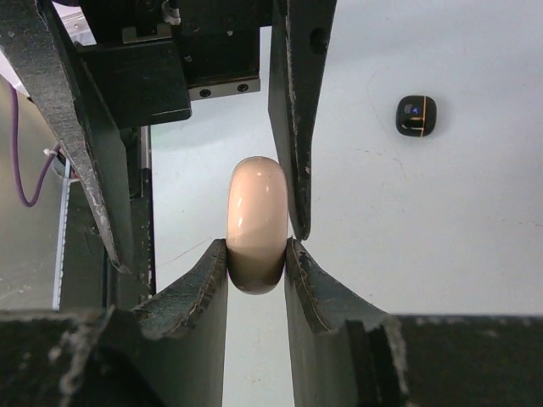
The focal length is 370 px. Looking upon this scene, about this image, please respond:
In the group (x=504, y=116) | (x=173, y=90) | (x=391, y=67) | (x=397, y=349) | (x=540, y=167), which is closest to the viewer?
(x=397, y=349)

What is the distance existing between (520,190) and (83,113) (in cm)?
42.9

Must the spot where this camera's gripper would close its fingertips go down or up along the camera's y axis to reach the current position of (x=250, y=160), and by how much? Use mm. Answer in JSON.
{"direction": "up", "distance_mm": 34}

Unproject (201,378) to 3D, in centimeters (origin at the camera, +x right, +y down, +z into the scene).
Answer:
(-1.4, 3.4, 7.1)

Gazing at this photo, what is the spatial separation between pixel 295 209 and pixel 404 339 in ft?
0.39

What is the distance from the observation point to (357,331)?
0.04 metres

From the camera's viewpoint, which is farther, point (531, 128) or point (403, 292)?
point (531, 128)

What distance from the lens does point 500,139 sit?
424mm

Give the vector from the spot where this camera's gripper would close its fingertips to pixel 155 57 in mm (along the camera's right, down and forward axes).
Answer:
(-45, -81, 7)

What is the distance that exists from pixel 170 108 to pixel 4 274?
0.43 m

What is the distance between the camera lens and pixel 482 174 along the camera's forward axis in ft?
1.35

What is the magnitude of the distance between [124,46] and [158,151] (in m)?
0.36

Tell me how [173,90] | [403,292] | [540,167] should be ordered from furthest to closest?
[540,167] → [403,292] → [173,90]

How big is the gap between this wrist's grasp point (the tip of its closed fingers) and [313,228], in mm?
275

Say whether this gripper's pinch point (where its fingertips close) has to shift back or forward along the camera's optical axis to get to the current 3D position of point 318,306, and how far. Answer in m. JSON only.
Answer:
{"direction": "back", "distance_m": 0.069}

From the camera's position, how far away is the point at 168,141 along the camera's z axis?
1.649 feet

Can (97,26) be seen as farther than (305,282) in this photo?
Yes

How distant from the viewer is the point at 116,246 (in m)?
0.14

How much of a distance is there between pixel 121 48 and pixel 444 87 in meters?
0.43

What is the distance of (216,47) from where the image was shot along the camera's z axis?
17.3 centimetres

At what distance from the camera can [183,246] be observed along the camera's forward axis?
43.6cm

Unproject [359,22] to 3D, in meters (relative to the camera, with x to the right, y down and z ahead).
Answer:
(0.126, -0.262, 0.531)

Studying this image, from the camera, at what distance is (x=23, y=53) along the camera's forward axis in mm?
116

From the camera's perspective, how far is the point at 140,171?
490 millimetres

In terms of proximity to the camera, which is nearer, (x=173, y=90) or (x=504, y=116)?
(x=173, y=90)

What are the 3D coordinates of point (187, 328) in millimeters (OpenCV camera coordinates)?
(-14, 21, 61)

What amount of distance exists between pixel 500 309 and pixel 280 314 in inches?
8.41
